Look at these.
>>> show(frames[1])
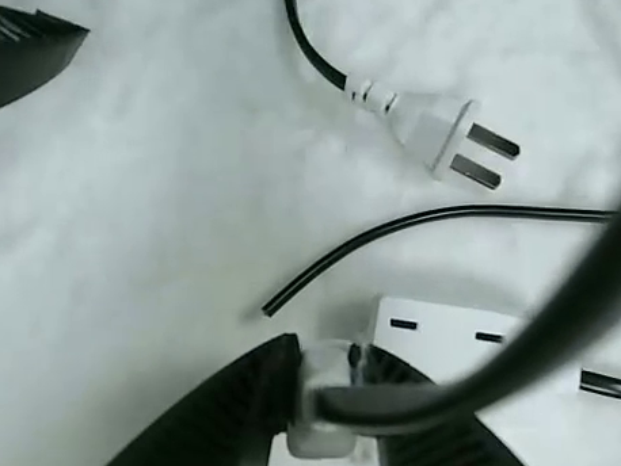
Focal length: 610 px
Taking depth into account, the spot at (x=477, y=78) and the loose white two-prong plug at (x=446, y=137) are 2.5 cm apart.
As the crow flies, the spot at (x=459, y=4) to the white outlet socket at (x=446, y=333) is 10.9 cm.
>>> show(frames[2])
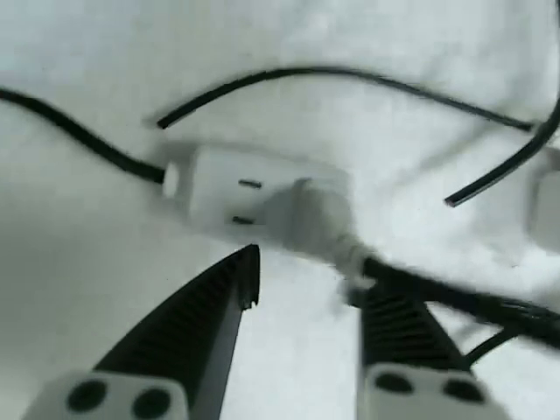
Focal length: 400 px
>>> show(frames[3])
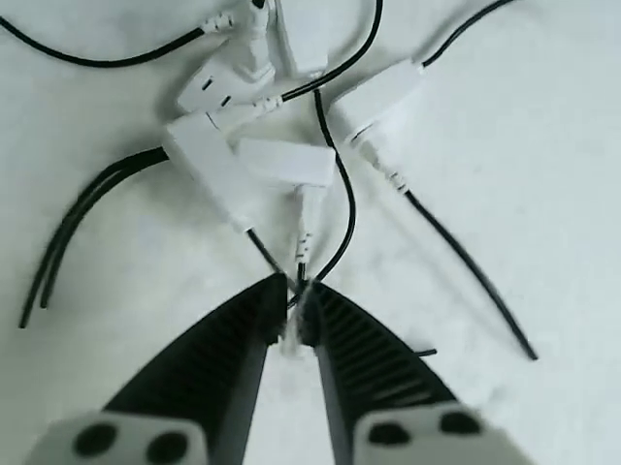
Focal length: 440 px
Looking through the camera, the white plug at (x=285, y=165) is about 22.3 cm away.
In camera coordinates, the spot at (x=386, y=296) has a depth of 24.2 cm.
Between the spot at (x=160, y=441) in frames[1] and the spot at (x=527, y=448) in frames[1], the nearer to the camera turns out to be the spot at (x=160, y=441) in frames[1].
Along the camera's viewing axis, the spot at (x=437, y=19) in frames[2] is 13.7 cm out.
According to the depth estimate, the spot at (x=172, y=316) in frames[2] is 10.0 cm from the camera.
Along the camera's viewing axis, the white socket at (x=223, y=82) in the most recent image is 23.4 cm out.
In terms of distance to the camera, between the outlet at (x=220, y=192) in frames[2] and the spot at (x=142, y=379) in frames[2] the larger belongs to the outlet at (x=220, y=192) in frames[2].
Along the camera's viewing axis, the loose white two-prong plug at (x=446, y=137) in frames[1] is 18.7 cm out.
